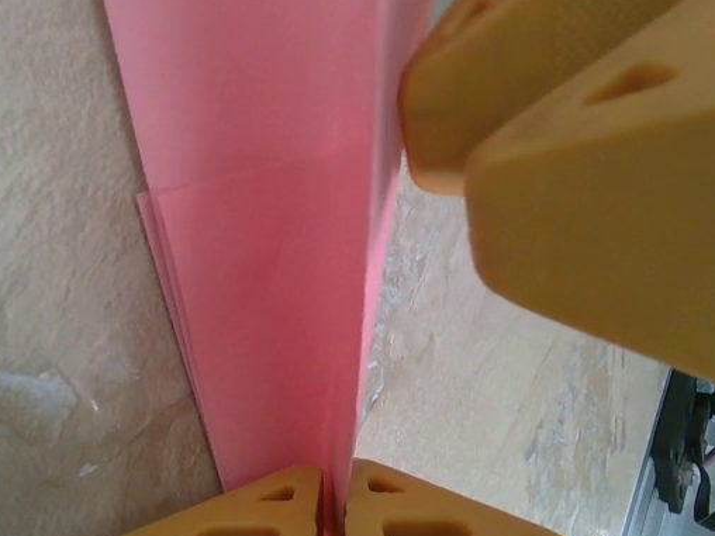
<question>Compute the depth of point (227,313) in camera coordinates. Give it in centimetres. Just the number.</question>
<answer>8.2</answer>
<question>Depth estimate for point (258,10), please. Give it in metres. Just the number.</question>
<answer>0.081</answer>
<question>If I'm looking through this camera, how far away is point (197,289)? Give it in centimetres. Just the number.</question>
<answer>7.9</answer>
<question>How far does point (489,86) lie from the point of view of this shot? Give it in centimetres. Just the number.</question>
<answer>6.7</answer>
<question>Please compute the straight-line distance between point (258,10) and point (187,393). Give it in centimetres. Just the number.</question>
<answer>5.8</answer>
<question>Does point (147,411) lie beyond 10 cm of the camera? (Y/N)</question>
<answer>N</answer>
